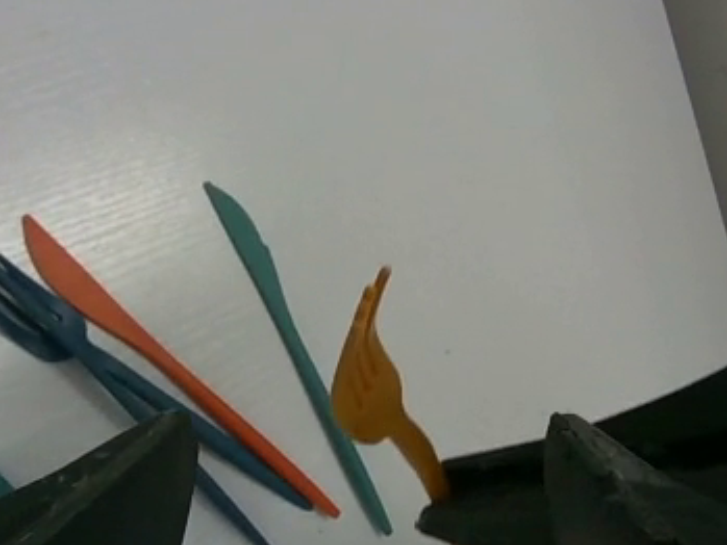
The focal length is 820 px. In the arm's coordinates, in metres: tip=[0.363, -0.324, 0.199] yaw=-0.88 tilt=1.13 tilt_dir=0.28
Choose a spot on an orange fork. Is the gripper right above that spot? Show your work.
Orange fork: pixel (378, 390)
Going straight down, the gripper lands at: (41, 424)
Gap right in the image ≈ 0.024 m
Gap up in the image ≈ 0.009 m
Image right, in the arm's axes = (cos(yaw), sin(yaw)) = (cos(-0.88), sin(-0.88)) = (0.637, -0.771)
Image up, in the arm's axes = (-sin(yaw), cos(yaw)) = (0.771, 0.637)
Move = gap right × image right + gap up × image up = 0.024 × (0.637, -0.771) + 0.009 × (0.771, 0.637) = (0.022, -0.013) m
Goal = tip + move = (0.363, -0.324) + (0.022, -0.013) = (0.385, -0.337) m
Distance to move = √(0.022² + (-0.013)²) = 0.026 m
Lined up (within 0.02 m)? 0.026 ≥ 0.02, so no
